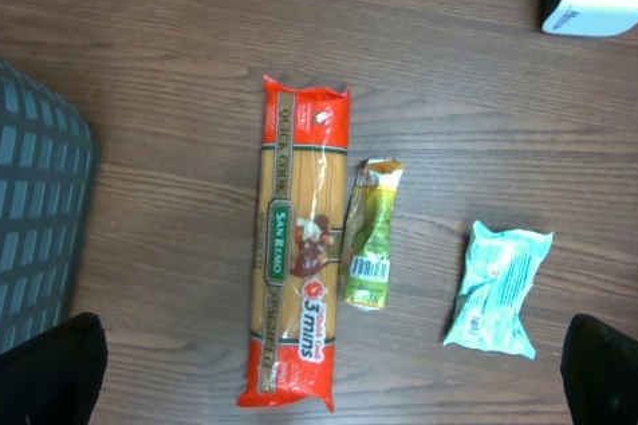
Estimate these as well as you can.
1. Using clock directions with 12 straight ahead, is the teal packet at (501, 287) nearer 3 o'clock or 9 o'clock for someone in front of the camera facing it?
9 o'clock
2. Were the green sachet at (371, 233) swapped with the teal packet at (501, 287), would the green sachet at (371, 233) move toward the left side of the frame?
no
